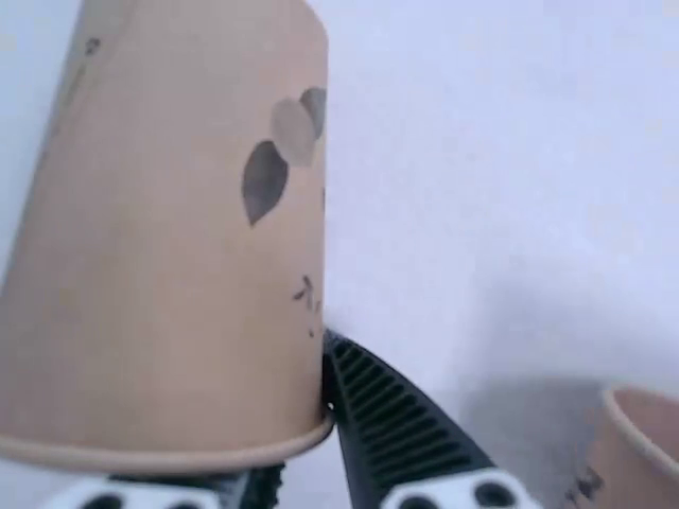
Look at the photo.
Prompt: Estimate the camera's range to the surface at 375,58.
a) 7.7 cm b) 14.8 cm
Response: b

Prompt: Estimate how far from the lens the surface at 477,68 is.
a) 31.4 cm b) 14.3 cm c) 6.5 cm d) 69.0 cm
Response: b

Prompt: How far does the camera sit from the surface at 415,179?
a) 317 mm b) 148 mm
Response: b

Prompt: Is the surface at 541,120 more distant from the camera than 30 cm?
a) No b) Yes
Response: a

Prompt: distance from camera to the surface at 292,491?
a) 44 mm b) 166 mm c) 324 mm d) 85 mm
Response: b

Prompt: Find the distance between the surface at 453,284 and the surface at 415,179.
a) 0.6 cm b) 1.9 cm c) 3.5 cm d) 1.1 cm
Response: c

